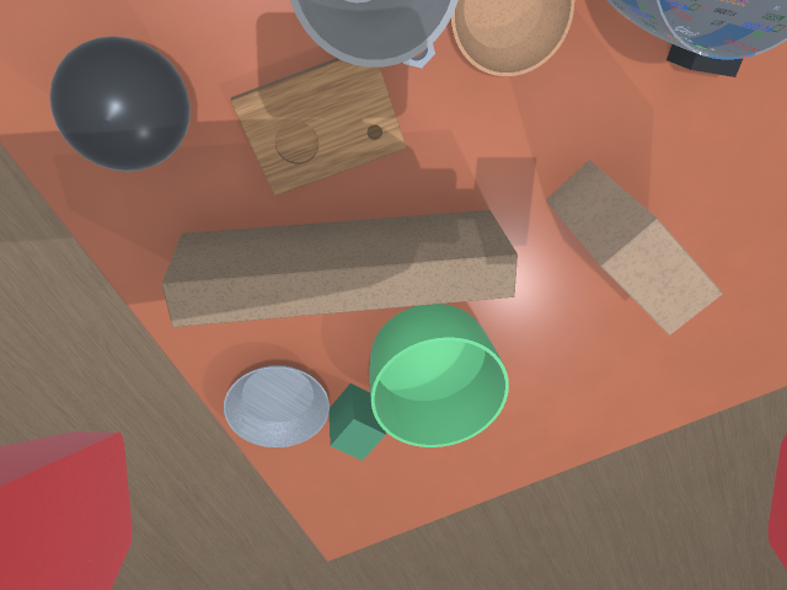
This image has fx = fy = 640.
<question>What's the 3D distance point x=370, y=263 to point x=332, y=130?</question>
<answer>About 86 mm</answer>
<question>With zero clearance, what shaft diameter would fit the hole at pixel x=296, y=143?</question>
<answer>About 27 mm</answer>
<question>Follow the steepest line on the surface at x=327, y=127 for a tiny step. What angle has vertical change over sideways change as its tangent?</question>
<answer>About 0°</answer>
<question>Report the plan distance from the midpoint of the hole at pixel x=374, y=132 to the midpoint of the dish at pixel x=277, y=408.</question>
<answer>About 217 mm</answer>
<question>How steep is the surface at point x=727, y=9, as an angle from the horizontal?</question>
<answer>About 84°</answer>
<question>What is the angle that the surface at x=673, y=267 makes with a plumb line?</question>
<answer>About 90°</answer>
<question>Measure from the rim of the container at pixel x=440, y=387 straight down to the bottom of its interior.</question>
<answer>About 46 mm</answer>
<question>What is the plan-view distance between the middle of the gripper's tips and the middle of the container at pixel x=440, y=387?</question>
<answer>About 227 mm</answer>
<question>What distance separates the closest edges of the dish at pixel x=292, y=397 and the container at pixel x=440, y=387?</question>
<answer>About 34 mm</answer>
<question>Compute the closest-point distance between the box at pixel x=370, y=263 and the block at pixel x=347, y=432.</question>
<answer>About 107 mm</answer>
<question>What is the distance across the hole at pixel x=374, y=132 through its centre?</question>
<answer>About 9 mm</answer>
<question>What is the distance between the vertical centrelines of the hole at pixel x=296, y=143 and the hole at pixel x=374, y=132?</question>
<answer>About 48 mm</answer>
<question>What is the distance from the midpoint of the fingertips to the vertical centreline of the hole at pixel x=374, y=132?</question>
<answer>About 46 mm</answer>
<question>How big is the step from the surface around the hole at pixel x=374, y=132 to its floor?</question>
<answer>About 8 mm</answer>
